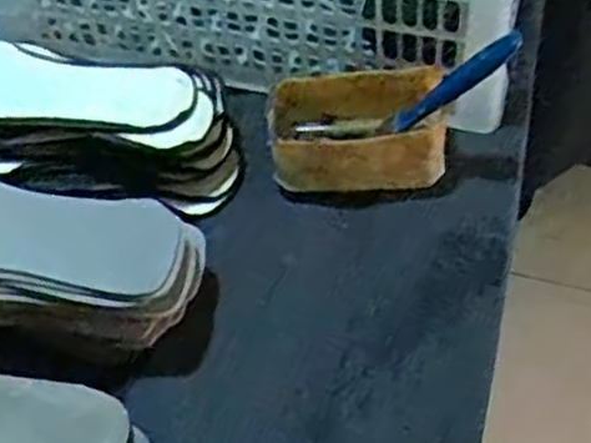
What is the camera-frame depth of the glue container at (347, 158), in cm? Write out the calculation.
Edge pixels: (268, 128), (447, 128)
True size across the line of sight ~ 13.3 cm
Size in the image = 447 - 268 = 179 px
Focal length ~ 830 px
Depth = focal length * true size / size in the image = 830 * 13.3 / 179 = 61.7 cm
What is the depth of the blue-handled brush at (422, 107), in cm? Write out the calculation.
Edge pixels: (297, 136), (521, 37)
True size across the line of sight ~ 17.3 cm
Size in the image = sqrt((521 - 297)**2 + (136 - 37)**2) = 245 px
Depth = focal length * true size / size in the image = 830 * 17.3 / 245 = 58.6 cm
